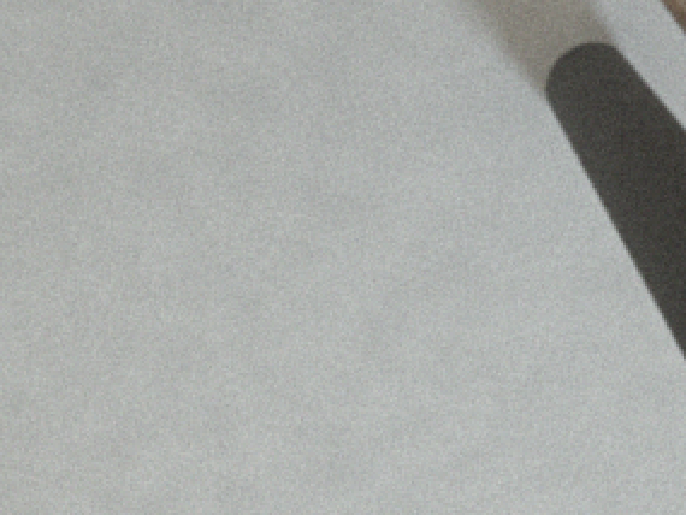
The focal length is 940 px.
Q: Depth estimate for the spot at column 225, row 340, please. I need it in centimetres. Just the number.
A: 121.0
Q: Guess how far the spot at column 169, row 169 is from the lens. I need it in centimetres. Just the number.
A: 109.8
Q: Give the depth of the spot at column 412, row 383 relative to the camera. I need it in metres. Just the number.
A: 1.243
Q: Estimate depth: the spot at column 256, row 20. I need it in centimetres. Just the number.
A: 102.1
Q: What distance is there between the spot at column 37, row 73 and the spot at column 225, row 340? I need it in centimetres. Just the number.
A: 39.6
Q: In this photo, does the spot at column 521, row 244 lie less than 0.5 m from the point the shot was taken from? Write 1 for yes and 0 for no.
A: 0
